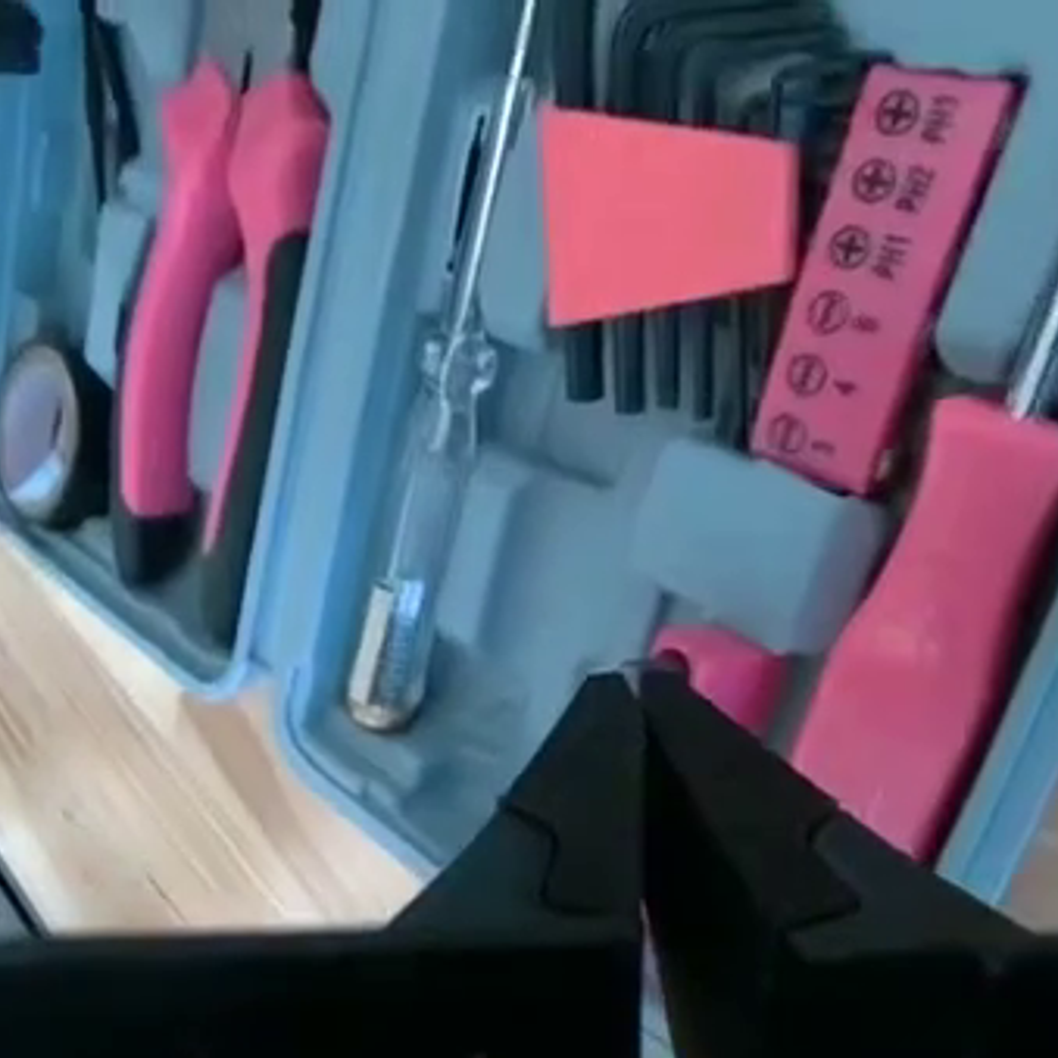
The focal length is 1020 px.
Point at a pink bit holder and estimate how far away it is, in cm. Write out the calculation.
Pixel: (875, 263)
Endpoints: (805, 480), (947, 73)
Apparent size = √((947 - 805)² + (480 - 73)²) = 431 px
Physical size ≈ 4.8 cm
Distance = focal length × physical size / apparent size = 1020 × 4.8 / 431 = 11.4 cm
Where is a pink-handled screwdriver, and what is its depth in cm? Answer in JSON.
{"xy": [937, 594], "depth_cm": 11.3}
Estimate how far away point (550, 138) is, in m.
0.14
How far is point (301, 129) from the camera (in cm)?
16.9
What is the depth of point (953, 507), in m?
0.11
